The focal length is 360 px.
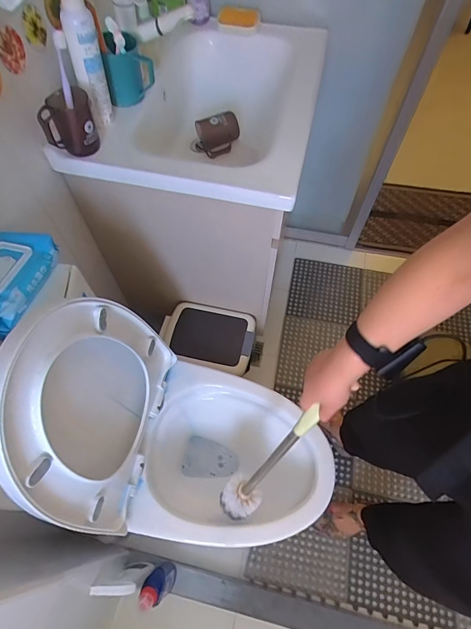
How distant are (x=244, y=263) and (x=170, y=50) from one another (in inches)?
23.93

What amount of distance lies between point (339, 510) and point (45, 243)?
3.405ft

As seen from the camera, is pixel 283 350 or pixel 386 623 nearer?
pixel 386 623

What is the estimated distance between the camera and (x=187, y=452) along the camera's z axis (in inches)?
39.75

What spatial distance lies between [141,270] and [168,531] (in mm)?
647

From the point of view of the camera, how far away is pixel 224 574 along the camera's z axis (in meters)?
1.045

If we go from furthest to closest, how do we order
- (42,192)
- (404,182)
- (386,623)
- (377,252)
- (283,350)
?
(404,182) > (377,252) > (283,350) > (386,623) > (42,192)

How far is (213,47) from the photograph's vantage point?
3.102 feet

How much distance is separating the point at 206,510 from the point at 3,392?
57.9cm

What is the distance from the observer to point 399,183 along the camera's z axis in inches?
74.15

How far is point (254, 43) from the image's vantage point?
2.994ft

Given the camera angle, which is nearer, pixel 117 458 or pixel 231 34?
pixel 117 458

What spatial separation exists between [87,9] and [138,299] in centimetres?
71.0

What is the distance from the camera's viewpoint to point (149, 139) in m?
0.854

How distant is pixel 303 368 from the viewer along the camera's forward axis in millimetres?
1381

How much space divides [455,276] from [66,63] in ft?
2.301

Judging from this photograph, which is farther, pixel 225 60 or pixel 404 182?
pixel 404 182

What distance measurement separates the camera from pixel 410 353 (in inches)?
18.29

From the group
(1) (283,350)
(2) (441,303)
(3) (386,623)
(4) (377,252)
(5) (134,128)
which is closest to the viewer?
(2) (441,303)

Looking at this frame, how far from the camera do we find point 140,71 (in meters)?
0.738

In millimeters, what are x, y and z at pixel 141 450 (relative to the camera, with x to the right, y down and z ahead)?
(-205, 297, 796)

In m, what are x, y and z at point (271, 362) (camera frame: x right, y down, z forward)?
(0.138, 0.182, 1.376)

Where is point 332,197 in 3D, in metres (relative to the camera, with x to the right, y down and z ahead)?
(0.406, -0.491, 1.526)
